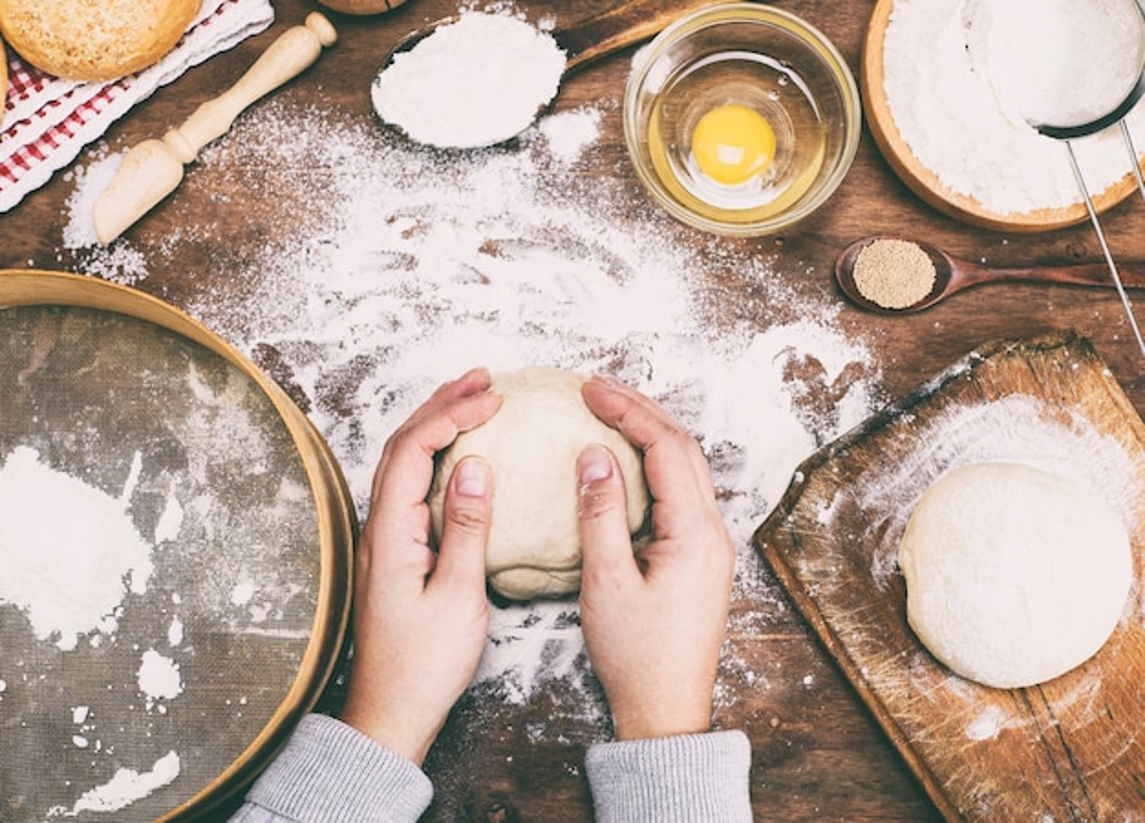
For this image, determine the depth of the ball of dough @ <1014, 573>.
Depth: 74.6 cm.
What distance is the rolling pin from the camera at?
About 79.9 cm.
Let me check the distance from the point at <527, 335> to the rolling pin @ <202, 128>.
Roughly 21.9 cm.
Measure the point at <1111, 489> to the ball of dough @ <1014, 573>, straight line.
~8.6 cm
i need the depth for the point at <1111, 489>
The point at <1111, 489> sits about 78.3 cm away.
Give me the depth of the point at <527, 335>.
It's 81.1 cm away.
Taking depth into account, what's the distance between the point at <609, 48> and the point at <379, 198>?
I get 15.8 cm.
